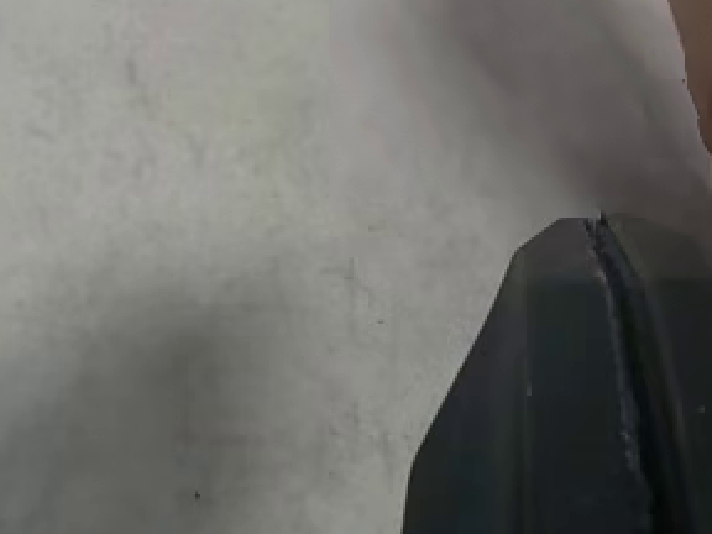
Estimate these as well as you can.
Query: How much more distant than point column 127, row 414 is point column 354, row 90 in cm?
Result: 4.7 centimetres more distance.
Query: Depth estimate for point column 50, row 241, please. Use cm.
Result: Maybe 13.4 centimetres.
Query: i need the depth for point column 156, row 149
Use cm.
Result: Its depth is about 14.8 centimetres.
